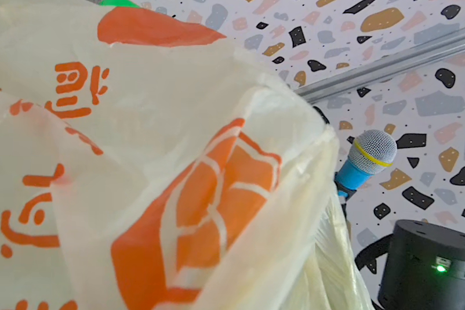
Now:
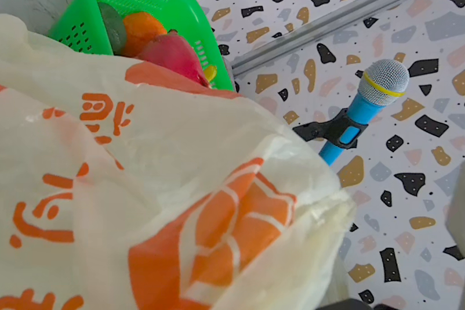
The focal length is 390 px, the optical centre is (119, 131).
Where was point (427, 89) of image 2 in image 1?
[414, 162]
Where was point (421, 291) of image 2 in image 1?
out of view
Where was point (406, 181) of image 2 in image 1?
hidden
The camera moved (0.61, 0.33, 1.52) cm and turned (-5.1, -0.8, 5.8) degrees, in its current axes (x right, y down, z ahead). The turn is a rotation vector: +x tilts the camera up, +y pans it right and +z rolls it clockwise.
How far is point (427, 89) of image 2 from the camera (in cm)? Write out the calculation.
Same point in image 1: (414, 162)
Lens distortion: small
With the camera's turn undone = (414, 162) rotated by (5.1, 0.8, -5.8) degrees = (423, 97)
Parallax in y = 97 - 89 = 8 px, too small to triangulate
Estimated depth ≈ 69.8 cm
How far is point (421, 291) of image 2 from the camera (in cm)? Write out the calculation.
Same point in image 1: out of view, so can't triangulate
Estimated depth ≈ 65.1 cm
